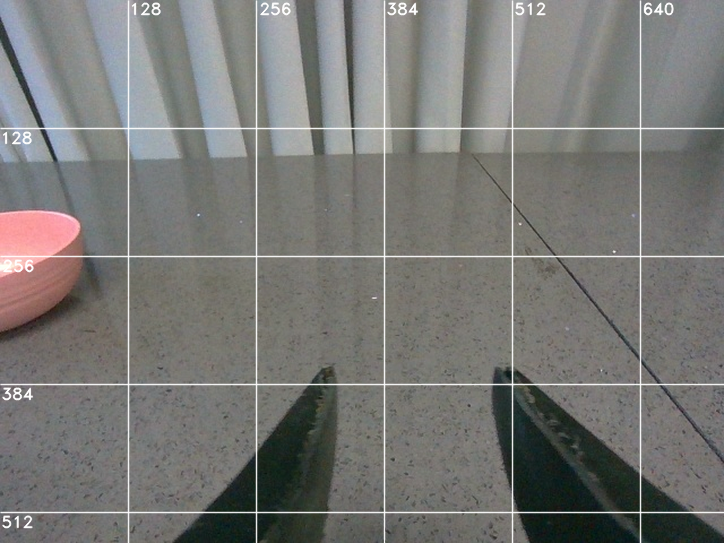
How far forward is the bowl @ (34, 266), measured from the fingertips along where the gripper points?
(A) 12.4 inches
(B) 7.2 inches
B
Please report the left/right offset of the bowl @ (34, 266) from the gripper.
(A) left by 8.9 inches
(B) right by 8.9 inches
A
